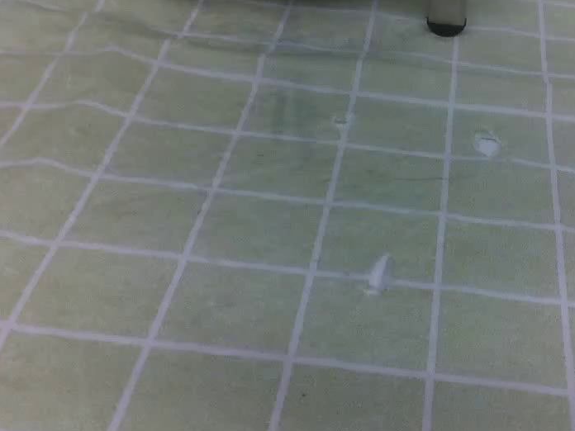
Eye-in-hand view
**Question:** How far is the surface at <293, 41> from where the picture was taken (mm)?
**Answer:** Looks like 396mm.

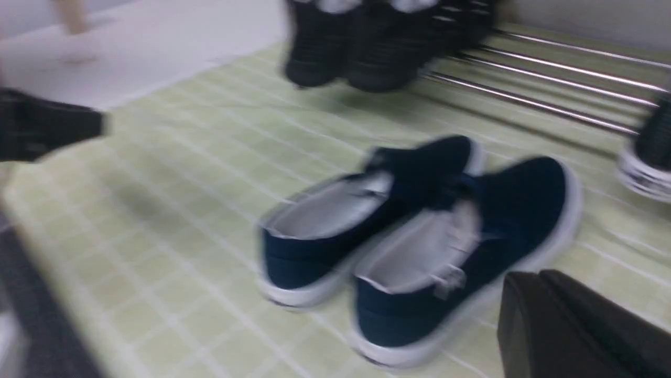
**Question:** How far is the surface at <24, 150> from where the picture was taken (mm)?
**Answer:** Looks like 391mm.

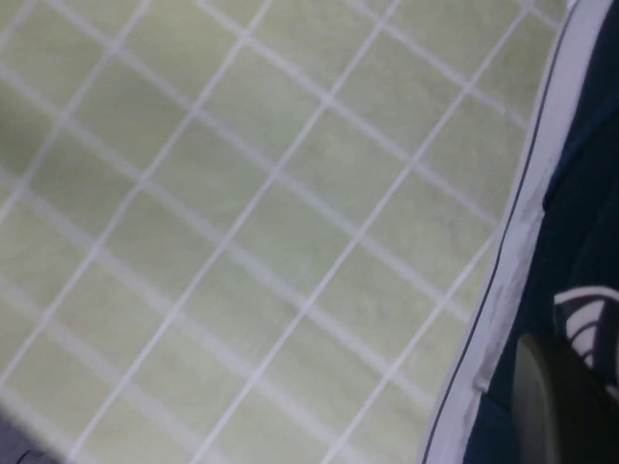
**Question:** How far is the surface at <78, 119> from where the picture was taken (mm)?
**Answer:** Looks like 298mm.

